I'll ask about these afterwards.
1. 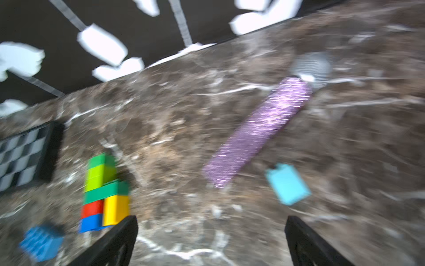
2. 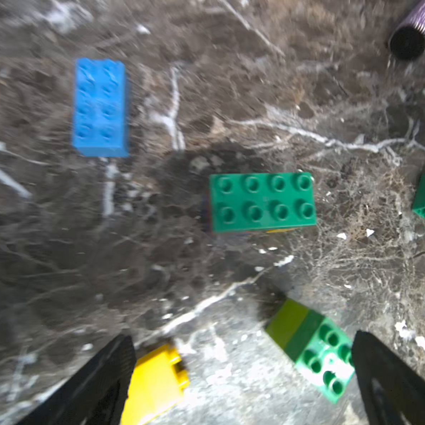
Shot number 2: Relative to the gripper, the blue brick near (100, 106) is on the left.
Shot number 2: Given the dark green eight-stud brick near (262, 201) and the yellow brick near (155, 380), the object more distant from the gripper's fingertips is the yellow brick.
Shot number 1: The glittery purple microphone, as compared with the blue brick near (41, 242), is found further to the right in the image.
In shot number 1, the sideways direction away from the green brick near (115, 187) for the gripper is right.
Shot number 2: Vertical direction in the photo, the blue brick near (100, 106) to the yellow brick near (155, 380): down.
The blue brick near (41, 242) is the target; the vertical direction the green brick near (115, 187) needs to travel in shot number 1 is down.
